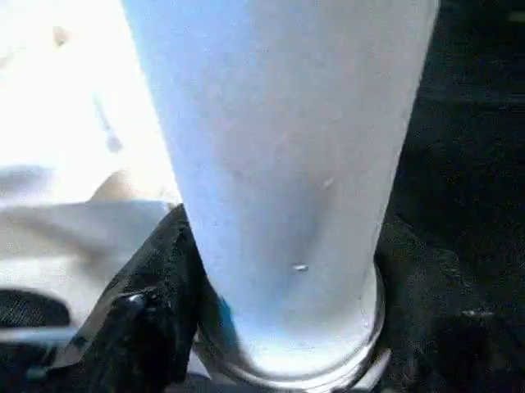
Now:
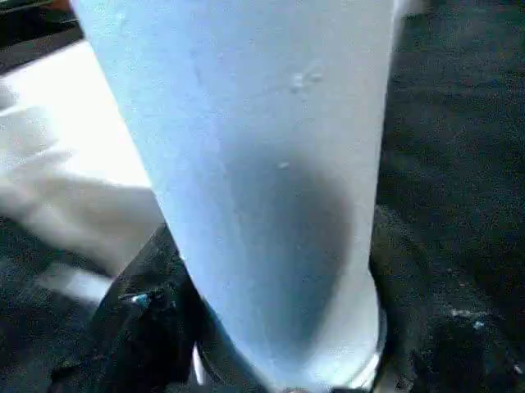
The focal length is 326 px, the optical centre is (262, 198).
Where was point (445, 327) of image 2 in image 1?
on the gripper
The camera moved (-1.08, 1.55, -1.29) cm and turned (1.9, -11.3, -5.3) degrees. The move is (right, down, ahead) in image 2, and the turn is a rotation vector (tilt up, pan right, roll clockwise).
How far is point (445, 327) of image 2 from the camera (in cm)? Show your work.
Match in image 1: it moves with the camera, so can't triangulate
Estimated depth ≈ 6.6 cm
